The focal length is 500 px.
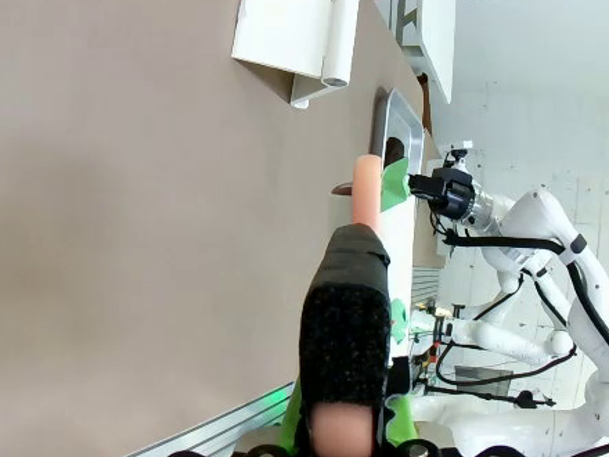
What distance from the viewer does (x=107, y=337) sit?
1.074 ft

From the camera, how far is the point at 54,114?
0.270 meters

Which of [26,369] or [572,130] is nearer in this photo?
[26,369]

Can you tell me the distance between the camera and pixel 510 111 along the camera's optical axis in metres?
2.649

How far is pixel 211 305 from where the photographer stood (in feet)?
1.464

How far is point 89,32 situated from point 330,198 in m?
0.446

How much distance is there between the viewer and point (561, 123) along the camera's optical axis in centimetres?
255.8

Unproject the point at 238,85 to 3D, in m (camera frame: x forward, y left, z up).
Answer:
(0.455, 0.061, 0.134)

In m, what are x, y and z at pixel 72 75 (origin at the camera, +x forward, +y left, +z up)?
(0.279, 0.143, 0.095)

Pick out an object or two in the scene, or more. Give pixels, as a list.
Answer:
- pink handle (361, 200)

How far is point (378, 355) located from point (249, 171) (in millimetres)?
413

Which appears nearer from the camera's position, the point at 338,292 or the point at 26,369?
the point at 338,292

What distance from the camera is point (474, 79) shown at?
8.878 ft

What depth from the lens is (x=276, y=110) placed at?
0.526 meters

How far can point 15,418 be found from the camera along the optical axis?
0.255 metres

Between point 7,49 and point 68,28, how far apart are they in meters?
0.048

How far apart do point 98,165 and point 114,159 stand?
1.6cm

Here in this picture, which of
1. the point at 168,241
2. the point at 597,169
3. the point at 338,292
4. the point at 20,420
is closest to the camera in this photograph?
the point at 338,292
